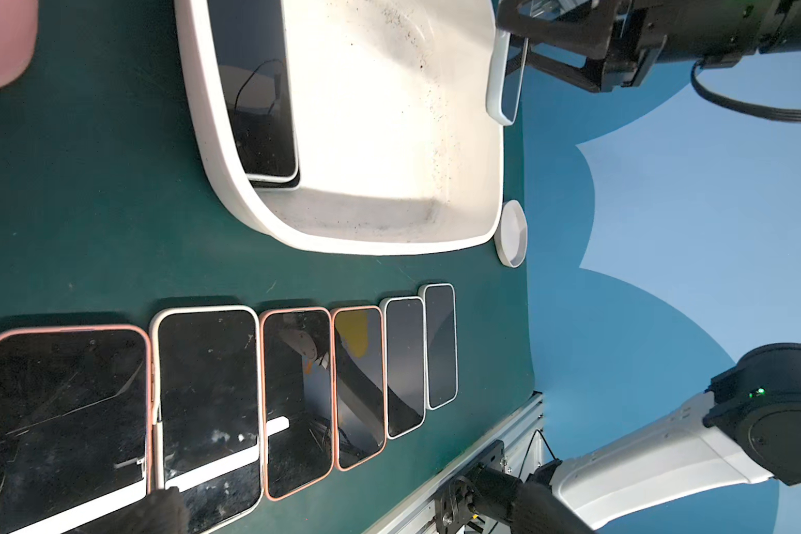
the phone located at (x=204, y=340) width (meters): 0.07
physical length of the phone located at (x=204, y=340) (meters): 0.15
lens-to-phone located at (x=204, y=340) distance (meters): 0.25
